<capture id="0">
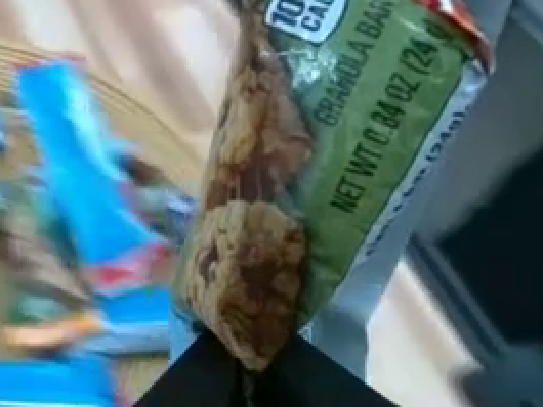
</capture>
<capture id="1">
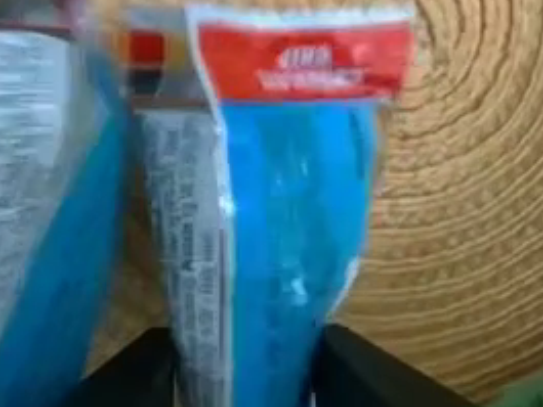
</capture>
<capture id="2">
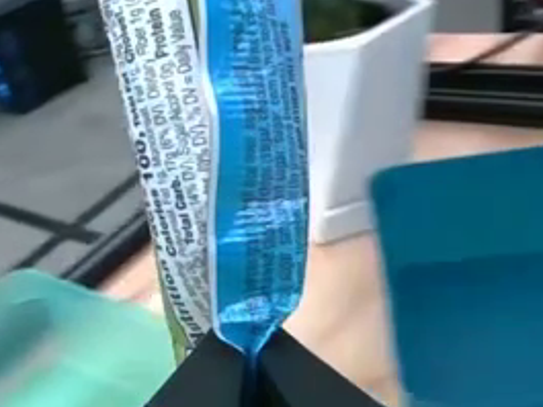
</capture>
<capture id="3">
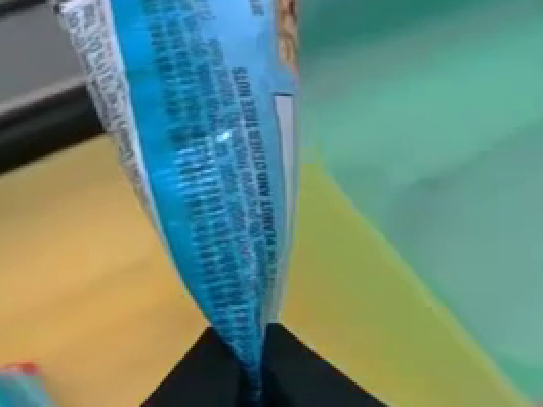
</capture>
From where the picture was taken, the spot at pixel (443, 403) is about 24.2 cm away.
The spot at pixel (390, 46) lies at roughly 36.4 cm from the camera.
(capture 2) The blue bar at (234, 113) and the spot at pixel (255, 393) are 4.0 cm apart.
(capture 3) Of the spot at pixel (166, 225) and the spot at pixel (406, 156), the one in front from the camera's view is the spot at pixel (166, 225).
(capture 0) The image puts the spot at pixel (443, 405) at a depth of 33.2 cm.
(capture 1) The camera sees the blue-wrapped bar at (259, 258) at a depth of 9.3 cm.
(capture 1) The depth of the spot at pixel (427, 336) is 13.2 cm.
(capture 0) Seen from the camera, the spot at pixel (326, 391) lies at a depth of 8.0 cm.
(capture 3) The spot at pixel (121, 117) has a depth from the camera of 9.1 cm.
